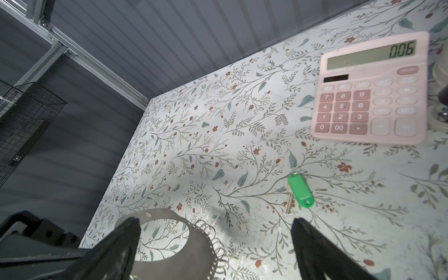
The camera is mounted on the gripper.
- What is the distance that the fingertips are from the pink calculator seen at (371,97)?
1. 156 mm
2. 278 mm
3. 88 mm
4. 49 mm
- 2
